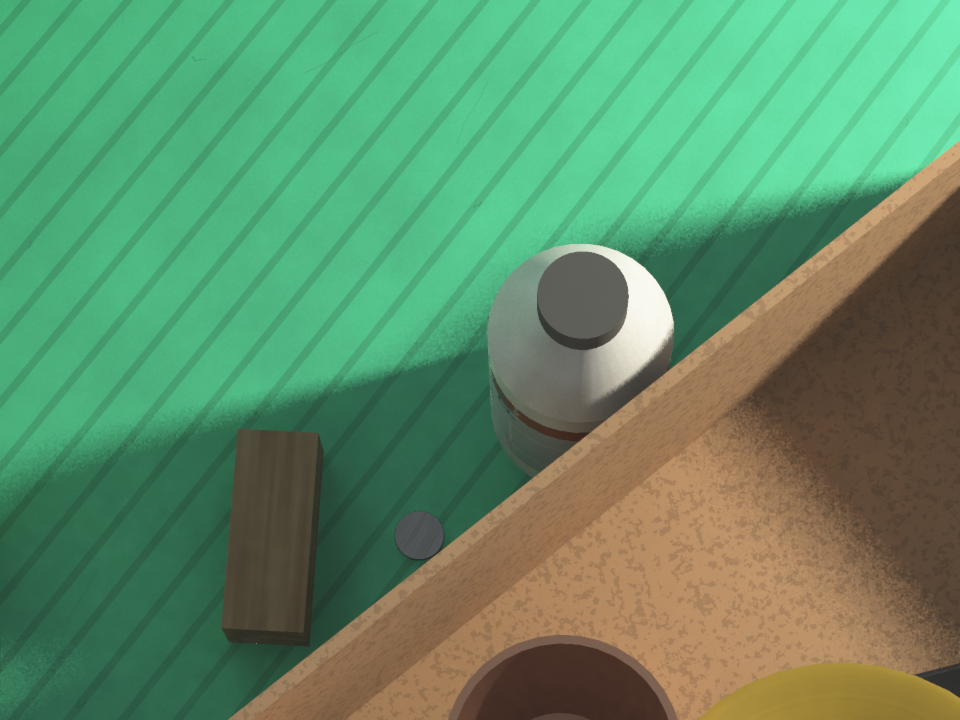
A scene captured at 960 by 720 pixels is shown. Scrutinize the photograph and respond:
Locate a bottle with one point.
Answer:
(572, 348)

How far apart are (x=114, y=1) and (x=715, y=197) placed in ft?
0.812

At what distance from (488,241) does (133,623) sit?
0.645ft

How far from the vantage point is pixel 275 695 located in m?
0.911

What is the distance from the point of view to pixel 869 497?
1.045m

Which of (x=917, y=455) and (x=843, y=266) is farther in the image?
(x=917, y=455)

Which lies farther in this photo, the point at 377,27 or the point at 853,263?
the point at 377,27

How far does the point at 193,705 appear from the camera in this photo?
1.031 metres

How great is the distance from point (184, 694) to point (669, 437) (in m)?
0.200

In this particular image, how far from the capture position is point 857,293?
1035 mm

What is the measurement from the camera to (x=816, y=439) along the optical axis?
41.41 inches

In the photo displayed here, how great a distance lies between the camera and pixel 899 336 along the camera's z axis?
3.485ft

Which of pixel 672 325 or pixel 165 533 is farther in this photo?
pixel 165 533

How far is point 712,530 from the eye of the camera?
1.043m

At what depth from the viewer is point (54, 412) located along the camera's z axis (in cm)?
106.3

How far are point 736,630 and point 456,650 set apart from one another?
102 mm

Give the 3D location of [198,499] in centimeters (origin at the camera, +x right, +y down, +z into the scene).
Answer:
(-10.5, 5.2, 105.3)

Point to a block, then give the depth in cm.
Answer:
(273, 537), 102.0 cm

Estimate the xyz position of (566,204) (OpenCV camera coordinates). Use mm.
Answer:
(33, -59, 1082)
